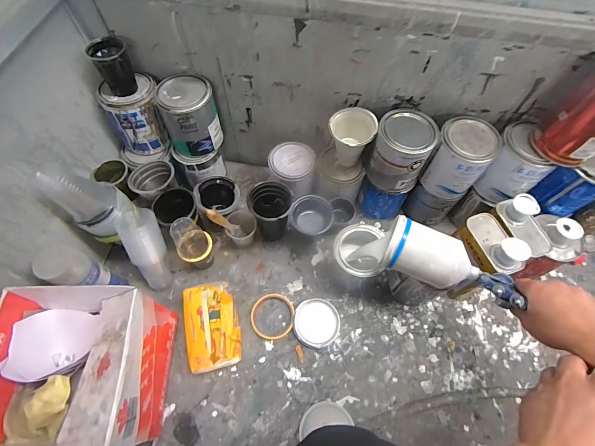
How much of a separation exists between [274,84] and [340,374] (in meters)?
0.60

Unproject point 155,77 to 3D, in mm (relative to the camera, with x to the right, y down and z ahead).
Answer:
(-291, -301, 653)

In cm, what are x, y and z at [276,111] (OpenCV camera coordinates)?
(-4.7, -25.1, 71.1)

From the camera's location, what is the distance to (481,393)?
62.6cm

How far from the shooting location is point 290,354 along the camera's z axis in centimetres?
66.3

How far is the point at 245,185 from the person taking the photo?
2.733 ft

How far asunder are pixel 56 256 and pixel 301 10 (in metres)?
0.54

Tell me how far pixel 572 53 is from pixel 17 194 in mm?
897

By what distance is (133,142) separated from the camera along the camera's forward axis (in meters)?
0.67

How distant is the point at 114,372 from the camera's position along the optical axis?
46.9cm

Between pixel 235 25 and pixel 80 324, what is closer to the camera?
pixel 235 25

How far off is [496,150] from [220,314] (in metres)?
0.62

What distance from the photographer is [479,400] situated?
62.5 centimetres

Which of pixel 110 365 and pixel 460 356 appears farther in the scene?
pixel 460 356

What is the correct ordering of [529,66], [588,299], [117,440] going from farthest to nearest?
[529,66] > [117,440] > [588,299]

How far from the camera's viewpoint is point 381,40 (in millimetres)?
518

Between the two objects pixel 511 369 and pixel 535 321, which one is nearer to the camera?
pixel 535 321

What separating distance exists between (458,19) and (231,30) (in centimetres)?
36.6

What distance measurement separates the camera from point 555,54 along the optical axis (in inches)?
19.47

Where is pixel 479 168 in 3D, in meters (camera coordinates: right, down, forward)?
(0.337, -0.101, 0.586)

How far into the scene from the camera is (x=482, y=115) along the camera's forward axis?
24.24 inches

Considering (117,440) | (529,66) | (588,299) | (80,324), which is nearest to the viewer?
(588,299)

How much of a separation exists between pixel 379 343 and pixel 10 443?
2.084ft
